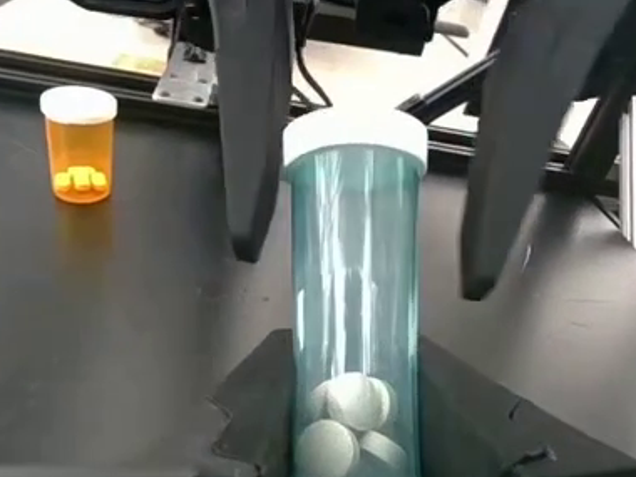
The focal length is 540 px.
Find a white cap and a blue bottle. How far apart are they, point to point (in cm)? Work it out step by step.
White cap: at (76, 104), depth ≈ 36.3 cm
Blue bottle: at (353, 148), depth ≈ 8.9 cm
Difference across the image ≈ 18.0 cm
Depth difference = 36.3 − 8.9 = 27.4 cm
Total distance = √(difference across the image² + depth difference²) = √(18.0² + 27.4²) = 32.8 cm
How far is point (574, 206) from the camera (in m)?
0.557
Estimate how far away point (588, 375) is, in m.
0.342
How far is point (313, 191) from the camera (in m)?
0.091
